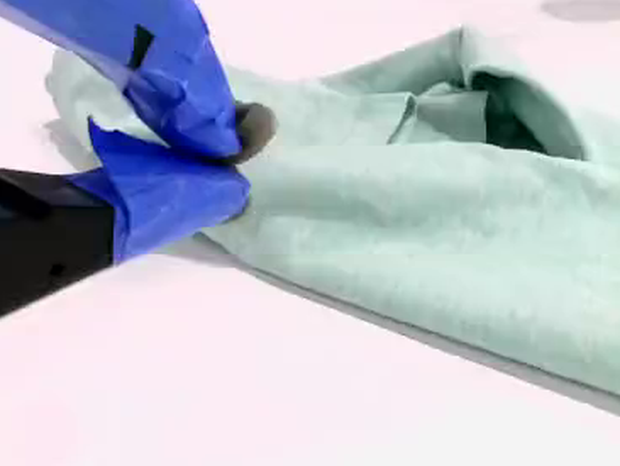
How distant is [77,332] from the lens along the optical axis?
163 mm

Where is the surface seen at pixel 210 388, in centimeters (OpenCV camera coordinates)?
(-1.9, 3.3, 14.3)

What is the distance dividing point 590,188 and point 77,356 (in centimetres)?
11.9

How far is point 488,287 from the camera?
0.485ft

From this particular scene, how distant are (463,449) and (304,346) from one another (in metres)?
0.040

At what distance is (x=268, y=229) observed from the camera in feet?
0.571

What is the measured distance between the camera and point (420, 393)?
136 mm

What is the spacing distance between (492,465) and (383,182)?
0.072m

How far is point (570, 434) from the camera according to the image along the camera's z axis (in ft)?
0.410

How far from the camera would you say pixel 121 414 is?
0.460 ft

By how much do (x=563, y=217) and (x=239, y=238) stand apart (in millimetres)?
75

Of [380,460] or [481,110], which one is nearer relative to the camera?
[380,460]

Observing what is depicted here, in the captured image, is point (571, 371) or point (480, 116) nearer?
point (571, 371)

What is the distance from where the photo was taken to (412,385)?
0.453 feet

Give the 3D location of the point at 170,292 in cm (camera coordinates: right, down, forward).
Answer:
(-3.3, 1.5, 17.2)

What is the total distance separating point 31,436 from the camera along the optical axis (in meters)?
0.138

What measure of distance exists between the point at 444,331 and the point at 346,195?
4.3cm

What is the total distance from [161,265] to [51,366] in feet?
0.127

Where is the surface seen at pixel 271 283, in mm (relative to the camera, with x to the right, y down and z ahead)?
(-9, 13, 170)

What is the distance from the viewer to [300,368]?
0.477 feet
